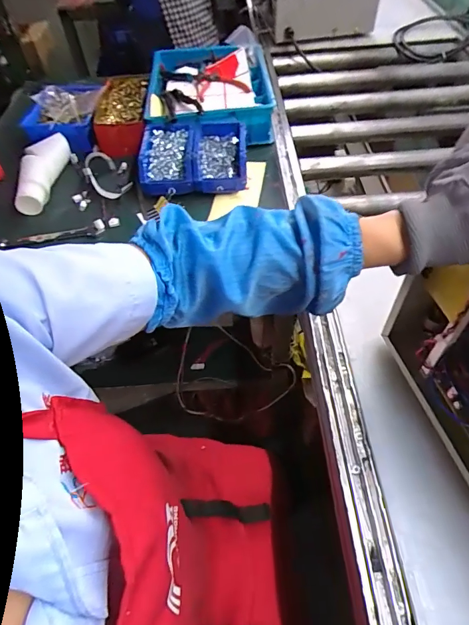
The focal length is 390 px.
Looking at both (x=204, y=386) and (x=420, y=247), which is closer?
(x=420, y=247)

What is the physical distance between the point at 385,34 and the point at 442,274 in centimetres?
128.2

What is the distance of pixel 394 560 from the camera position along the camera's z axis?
1.359 feet

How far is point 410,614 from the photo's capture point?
38.4cm

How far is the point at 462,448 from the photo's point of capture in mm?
457

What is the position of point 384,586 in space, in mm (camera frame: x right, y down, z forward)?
(154, 281, 405)

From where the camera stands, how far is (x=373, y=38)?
133.6 cm

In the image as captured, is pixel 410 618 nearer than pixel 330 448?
Yes

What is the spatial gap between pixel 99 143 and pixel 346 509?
0.862 meters

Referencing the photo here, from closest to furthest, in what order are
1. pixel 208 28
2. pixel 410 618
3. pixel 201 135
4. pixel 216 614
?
1. pixel 410 618
2. pixel 216 614
3. pixel 201 135
4. pixel 208 28

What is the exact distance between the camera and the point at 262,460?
0.708m

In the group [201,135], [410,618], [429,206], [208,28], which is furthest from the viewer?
[208,28]

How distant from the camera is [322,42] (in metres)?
1.327

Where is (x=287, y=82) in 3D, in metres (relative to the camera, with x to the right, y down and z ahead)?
(0.164, -0.706, 1.212)

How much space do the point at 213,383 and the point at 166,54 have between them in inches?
35.74

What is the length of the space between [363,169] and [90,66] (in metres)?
2.234

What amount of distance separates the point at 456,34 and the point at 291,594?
1675 millimetres

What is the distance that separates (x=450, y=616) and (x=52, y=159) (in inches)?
36.53

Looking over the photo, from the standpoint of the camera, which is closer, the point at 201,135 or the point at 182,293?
the point at 182,293

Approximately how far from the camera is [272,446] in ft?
3.225

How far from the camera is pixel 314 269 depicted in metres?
0.325

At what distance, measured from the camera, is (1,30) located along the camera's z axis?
2144mm

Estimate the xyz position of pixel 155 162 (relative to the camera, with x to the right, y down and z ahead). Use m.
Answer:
(-0.156, -0.294, 0.776)
